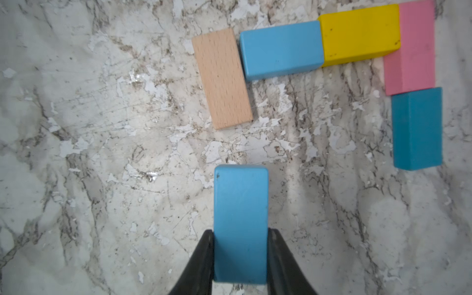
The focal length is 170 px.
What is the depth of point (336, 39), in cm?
11.8
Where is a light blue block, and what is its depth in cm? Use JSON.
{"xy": [241, 204], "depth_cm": 8.5}
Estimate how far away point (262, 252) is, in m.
0.086
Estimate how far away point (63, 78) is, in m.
0.118
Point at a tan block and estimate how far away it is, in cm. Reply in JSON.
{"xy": [221, 78], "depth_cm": 11.4}
